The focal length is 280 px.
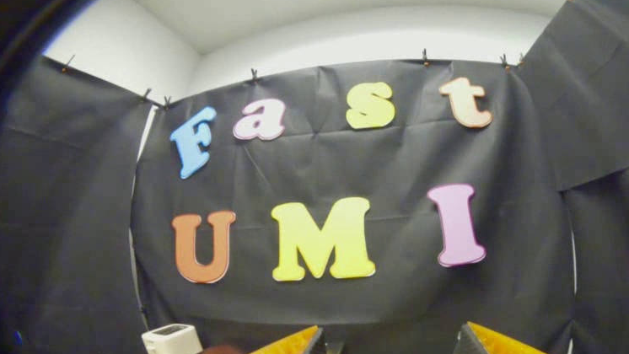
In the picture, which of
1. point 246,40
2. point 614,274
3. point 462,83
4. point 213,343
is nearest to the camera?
point 614,274

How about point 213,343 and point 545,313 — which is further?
point 213,343

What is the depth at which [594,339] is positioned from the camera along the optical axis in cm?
34.9

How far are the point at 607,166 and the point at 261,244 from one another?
1.20 metres

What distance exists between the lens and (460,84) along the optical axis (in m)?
1.02

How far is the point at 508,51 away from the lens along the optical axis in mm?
1085

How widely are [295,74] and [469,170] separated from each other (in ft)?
2.93

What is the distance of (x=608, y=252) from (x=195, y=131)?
170.9 centimetres

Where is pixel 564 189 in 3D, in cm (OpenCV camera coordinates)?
(88.7, 0.3, 66.9)

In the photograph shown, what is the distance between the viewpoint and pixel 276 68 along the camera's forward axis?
1.28 meters

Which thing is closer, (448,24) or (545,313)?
(545,313)

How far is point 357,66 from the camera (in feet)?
3.77

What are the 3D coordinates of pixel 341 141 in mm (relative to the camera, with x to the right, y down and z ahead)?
(100, -157, 1033)

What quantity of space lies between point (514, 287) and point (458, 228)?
0.35 meters

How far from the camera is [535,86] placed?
31.59 inches

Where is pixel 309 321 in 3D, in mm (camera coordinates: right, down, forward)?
(-42, 538, 789)

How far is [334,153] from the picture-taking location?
1.02 meters

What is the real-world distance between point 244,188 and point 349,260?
0.50 m

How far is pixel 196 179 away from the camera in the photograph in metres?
1.09

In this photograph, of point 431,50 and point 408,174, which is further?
point 431,50

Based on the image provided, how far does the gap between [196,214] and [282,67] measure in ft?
2.88

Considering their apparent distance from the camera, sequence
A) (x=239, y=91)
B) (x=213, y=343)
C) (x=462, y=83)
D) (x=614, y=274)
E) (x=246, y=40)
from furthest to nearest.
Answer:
(x=246, y=40) > (x=239, y=91) > (x=462, y=83) > (x=213, y=343) > (x=614, y=274)

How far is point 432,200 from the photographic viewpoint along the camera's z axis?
0.88 m
